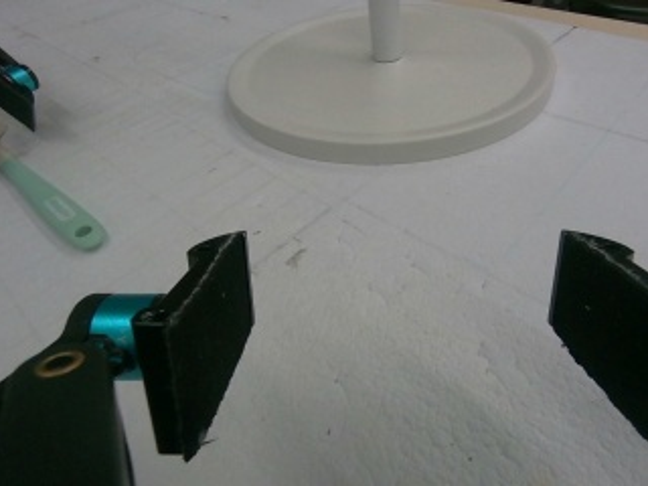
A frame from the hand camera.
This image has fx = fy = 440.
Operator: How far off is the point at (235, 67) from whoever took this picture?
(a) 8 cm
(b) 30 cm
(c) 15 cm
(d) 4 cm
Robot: b
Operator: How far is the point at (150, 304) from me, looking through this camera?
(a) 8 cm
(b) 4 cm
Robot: a
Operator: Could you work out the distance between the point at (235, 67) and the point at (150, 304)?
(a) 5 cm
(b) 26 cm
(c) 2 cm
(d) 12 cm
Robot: b
